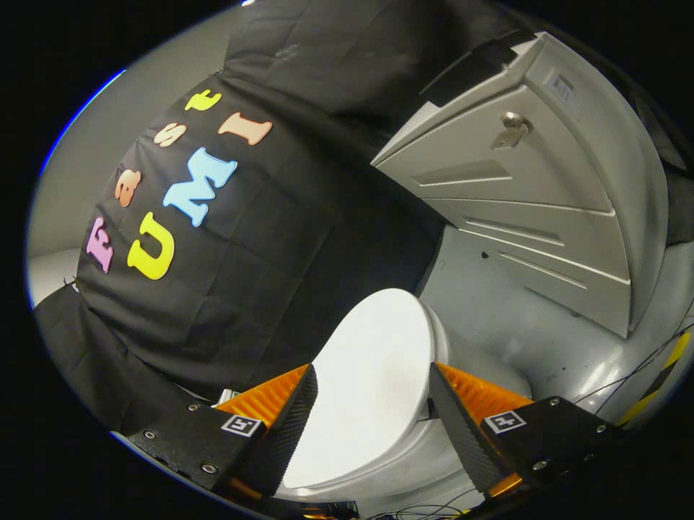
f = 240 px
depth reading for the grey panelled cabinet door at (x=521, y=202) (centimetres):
19.0
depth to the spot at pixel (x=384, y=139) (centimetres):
102.1
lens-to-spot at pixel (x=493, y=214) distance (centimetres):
27.3
